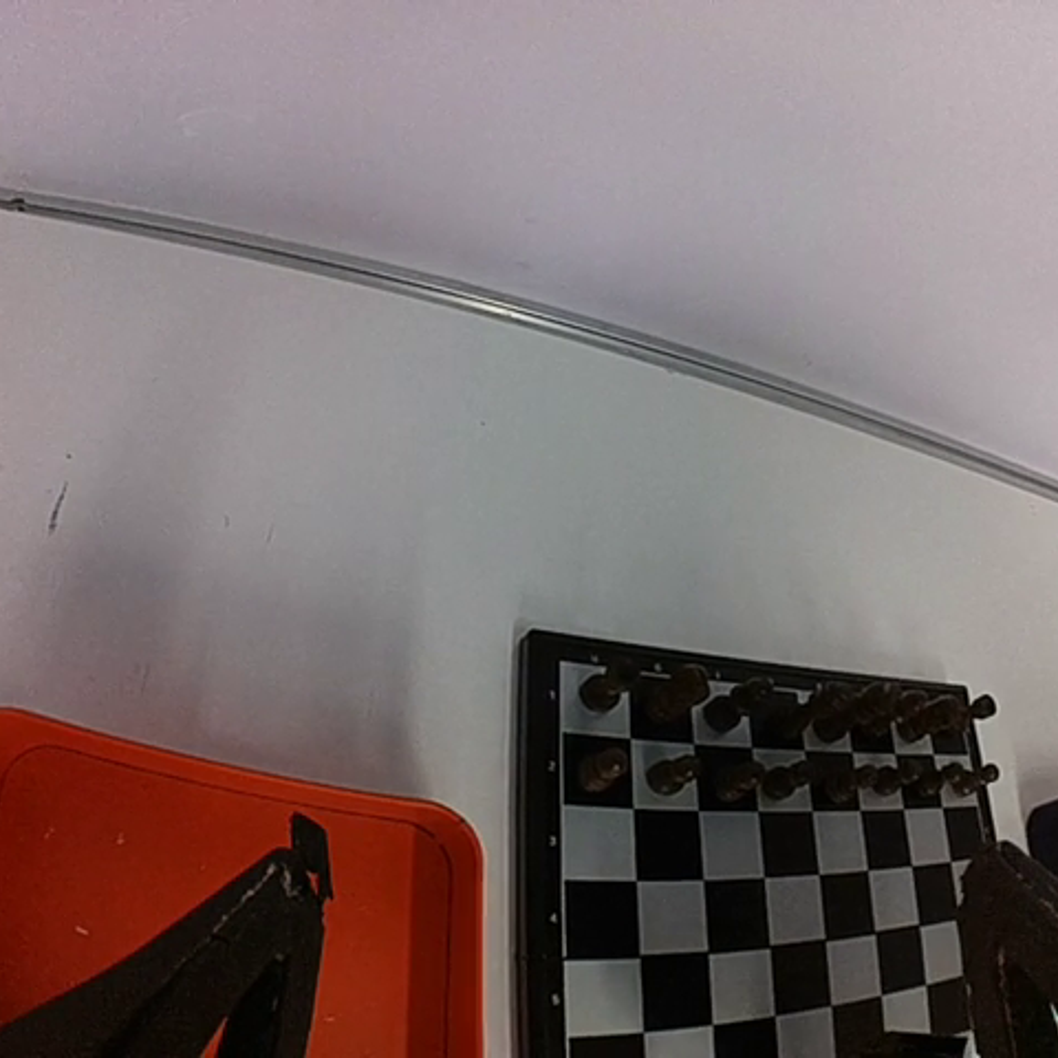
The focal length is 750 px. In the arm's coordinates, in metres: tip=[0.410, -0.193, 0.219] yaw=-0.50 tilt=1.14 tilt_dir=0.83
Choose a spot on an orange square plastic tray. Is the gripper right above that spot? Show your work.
Orange square plastic tray: at (93, 860)
Spot straight below the gripper: (385, 947)
Gap right in the image: about -0.116 m
Gap up in the image: about 0.007 m
Image right, in the arm's axes = (cos(yaw), sin(yaw)) = (cos(-0.50), sin(-0.50)) = (0.878, -0.479)
Image up, in the arm's axes = (-sin(yaw), cos(yaw)) = (0.479, 0.878)
Move = gap right * image right + gap up * image up = -0.116 * (0.878, -0.479) + 0.007 * (0.479, 0.878) = (-0.098, 0.062) m
New position = tip + move = (0.410, -0.193) + (-0.098, 0.062) = (0.312, -0.131) m
Length of the move = sqrt((-0.098)^2 + 0.062^2) = 0.116 m
Lined up (within 0.02 m)? 0.116 >= 0.02, so no
